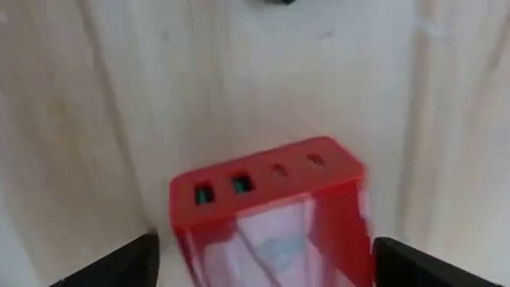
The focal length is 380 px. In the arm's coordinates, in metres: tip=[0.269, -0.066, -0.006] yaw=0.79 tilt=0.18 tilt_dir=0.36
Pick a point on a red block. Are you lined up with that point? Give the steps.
Red block: pixel (272, 261)
Going straight down, the gripper lands at: (269, 251)
Offset right in the image ≈ -0.005 m
Offset up in the image ≈ 0.012 m, after correcting for the viewing angle (in raw pixels, the point is below the landing spot)
Image right, in the arm's axes = (cos(yaw), sin(yaw)) = (cos(0.79), sin(0.79)) = (0.704, 0.710)
Image up, in the arm's axes = (-sin(yaw), cos(yaw)) = (-0.710, 0.704)
Move = offset right * image right + offset up * image up = -0.005 * (0.704, 0.710) + 0.012 * (-0.710, 0.704) = (-0.012, 0.005) m
Goal = tip + move = (0.269, -0.066) + (-0.012, 0.005) = (0.257, -0.061) m
Distance to move = sqrt((-0.012)^2 + 0.005^2) = 0.013 m
Lined up (within 0.02 m)? 0.013 < 0.02, so yes
